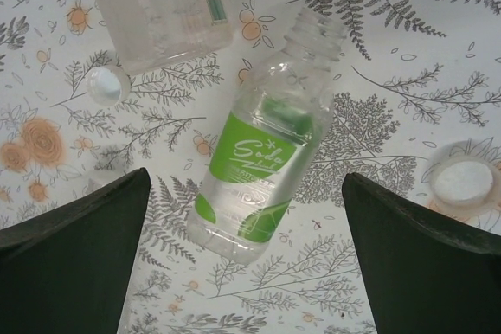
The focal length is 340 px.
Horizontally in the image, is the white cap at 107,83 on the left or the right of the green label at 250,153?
left
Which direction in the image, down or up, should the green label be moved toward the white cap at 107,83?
up
